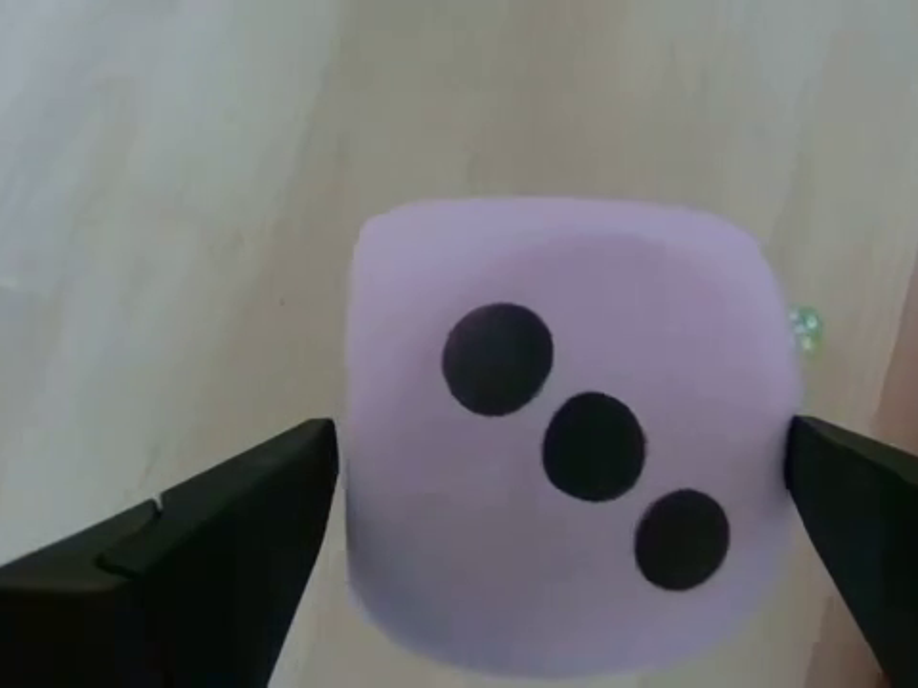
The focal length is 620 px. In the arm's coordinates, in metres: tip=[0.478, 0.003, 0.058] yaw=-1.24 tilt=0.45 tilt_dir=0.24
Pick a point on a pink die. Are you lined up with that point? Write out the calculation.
Pink die: pixel (559, 459)
Spot straight below the gripper: (570, 444)
Error right in the image ~ -0.002 m
Error up in the image ~ -0.003 m
Image right, in the arm's axes = (cos(yaw), sin(yaw)) = (cos(-1.24), sin(-1.24)) = (0.325, -0.946)
Image up, in the arm's axes = (-sin(yaw), cos(yaw)) = (0.946, 0.325)
Move = error right * image right + error up * image up = -0.002 * (0.325, -0.946) + (-0.003) * (0.946, 0.325) = (-0.003, 0.001) m
New position = tip + move = (0.478, 0.003) + (-0.003, 0.001) = (0.475, 0.004) m
Length of the move = sqrt((-0.003)**2 + 0.001**2) = 0.003 m
Lined up (within 0.02 m)? 0.003 < 0.02, so yes
